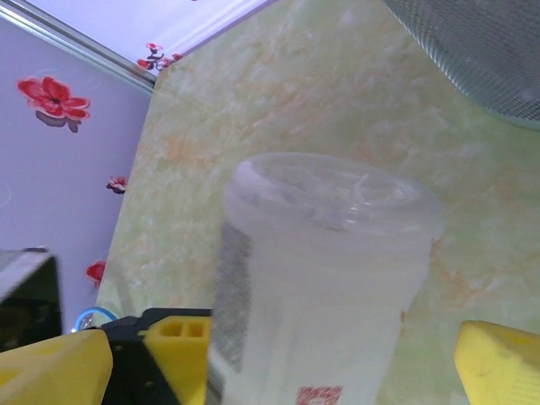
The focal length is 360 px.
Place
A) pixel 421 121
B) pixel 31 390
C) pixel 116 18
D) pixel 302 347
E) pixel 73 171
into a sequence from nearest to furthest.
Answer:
pixel 31 390 < pixel 302 347 < pixel 421 121 < pixel 116 18 < pixel 73 171

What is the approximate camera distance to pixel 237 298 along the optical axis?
0.342 feet

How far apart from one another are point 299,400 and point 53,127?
0.708m

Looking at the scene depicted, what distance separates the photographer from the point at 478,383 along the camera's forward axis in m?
0.083

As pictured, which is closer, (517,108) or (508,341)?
(508,341)

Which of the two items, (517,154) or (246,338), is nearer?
(246,338)

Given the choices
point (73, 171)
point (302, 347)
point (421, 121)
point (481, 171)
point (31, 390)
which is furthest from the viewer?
point (73, 171)

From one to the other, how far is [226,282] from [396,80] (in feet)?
0.887

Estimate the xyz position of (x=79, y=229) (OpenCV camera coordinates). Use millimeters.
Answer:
(-359, 51, 671)

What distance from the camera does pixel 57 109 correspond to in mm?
657

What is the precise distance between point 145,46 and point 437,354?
67.9 cm

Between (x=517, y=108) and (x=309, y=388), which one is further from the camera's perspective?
(x=517, y=108)

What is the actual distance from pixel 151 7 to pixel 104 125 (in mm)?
260

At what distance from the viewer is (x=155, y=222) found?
0.545 m

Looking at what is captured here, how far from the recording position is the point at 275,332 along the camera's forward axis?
0.096 m

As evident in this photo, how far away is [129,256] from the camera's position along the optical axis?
1.886 feet

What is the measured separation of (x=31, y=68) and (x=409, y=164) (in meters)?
0.672

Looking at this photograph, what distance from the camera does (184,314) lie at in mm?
184

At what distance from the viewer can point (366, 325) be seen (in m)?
0.091

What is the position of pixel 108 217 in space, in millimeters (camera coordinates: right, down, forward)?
(-322, 30, 709)

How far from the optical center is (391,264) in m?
0.084

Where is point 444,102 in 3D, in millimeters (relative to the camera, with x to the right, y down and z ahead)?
(136, -78, 272)

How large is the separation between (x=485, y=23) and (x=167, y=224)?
449 millimetres
